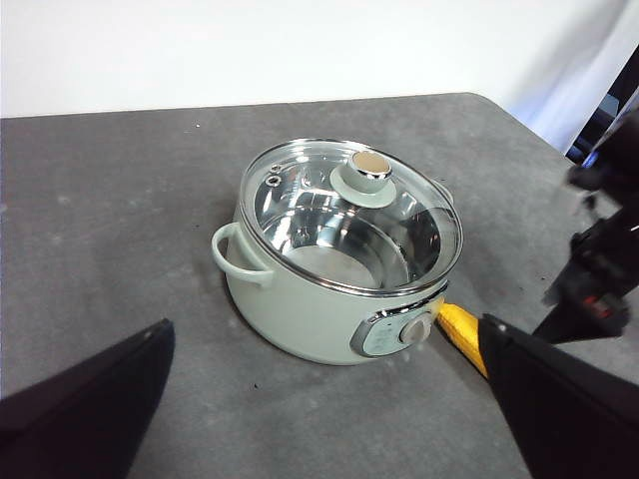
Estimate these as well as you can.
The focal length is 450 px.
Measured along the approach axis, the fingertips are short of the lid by 42cm.
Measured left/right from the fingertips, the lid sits 1cm to the right.
